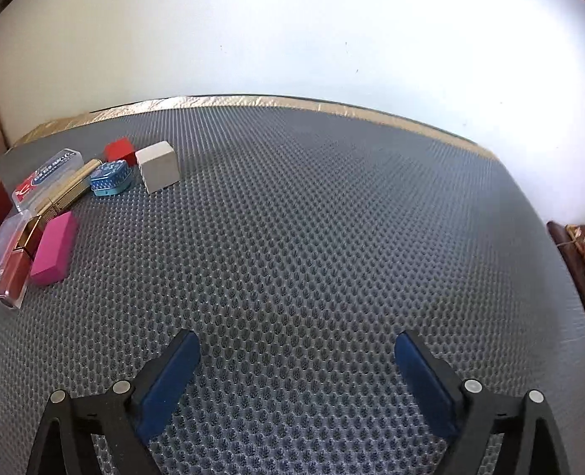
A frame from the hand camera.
Question: What distance separates the off-white cube @ (158, 166) from the small embossed blue tin @ (111, 178)? [cm] No need to be exact. Tell me briefly.
Answer: They're about 5 centimeters apart.

Question: Estimate the camera's range to the surface at (135, 183). [cm] No need to be exact. Tell me briefly.
Answer: About 22 centimeters.

Question: Is the table @ (340, 227) at less than 10 centimeters from the camera? (Y/N)
Answer: N

